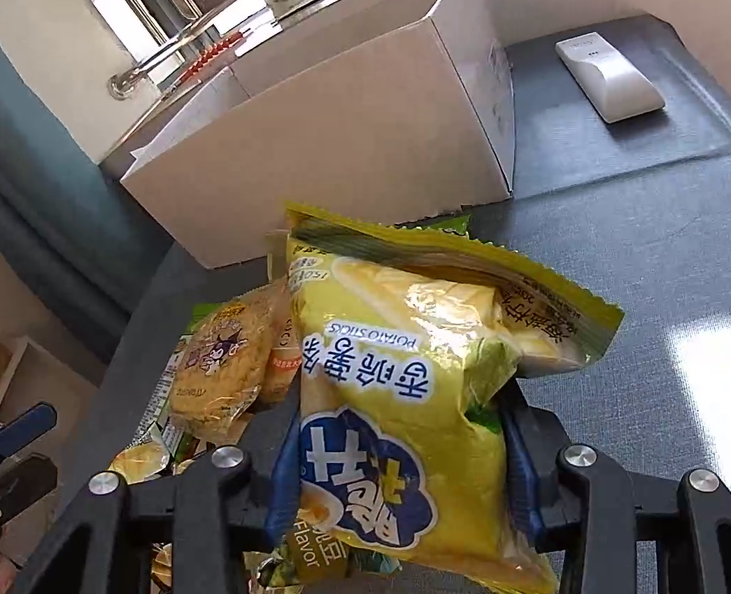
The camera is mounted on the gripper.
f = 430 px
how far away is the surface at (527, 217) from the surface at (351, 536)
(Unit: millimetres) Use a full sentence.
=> The distance of the surface at (351, 536) from the surface at (527, 217) is about 193 millimetres.
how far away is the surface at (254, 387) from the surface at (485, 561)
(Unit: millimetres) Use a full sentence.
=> The distance of the surface at (485, 561) from the surface at (254, 387) is about 147 millimetres.
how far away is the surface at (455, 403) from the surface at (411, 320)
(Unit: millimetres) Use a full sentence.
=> The distance of the surface at (411, 320) from the surface at (455, 403) is about 22 millimetres.
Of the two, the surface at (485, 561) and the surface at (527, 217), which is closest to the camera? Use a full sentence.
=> From the camera's viewpoint, the closer of the surface at (485, 561) and the surface at (527, 217) is the surface at (485, 561).
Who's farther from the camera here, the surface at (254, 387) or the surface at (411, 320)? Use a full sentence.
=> Of the surface at (254, 387) and the surface at (411, 320), the one sitting further away is the surface at (254, 387).
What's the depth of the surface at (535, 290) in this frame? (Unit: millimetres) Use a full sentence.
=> The surface at (535, 290) lies at roughly 100 millimetres from the camera.
